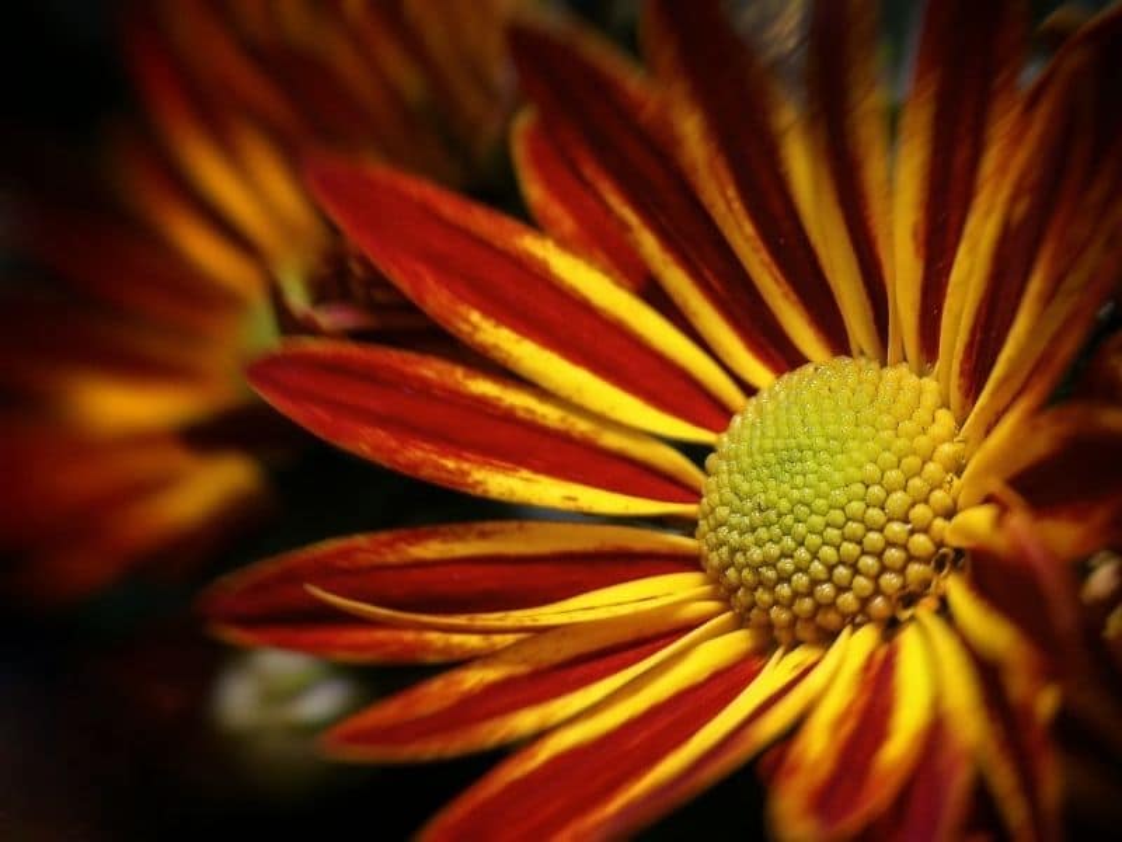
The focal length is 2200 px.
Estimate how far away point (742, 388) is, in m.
0.117
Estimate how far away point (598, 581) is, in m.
0.114
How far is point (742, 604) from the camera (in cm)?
11.2
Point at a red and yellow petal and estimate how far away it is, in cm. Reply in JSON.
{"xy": [432, 585], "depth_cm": 11.2}
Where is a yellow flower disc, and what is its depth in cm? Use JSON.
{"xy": [832, 497], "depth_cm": 11.0}
